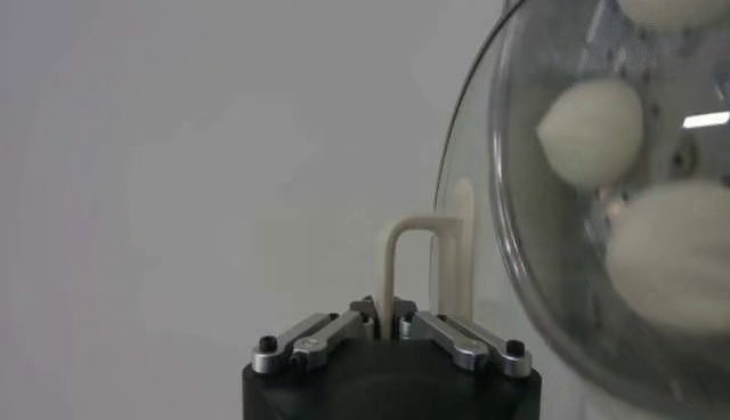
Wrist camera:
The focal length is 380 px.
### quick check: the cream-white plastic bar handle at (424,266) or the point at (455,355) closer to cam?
The point at (455,355).

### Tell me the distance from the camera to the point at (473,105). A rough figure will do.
Approx. 50 centimeters.

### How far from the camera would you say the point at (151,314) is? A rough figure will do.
Approx. 52 centimeters.

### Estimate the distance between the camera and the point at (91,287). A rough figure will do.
Approx. 50 centimeters.

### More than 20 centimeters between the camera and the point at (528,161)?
Yes.

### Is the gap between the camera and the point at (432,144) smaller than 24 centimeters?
No.

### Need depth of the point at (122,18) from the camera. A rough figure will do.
Approx. 46 centimeters.

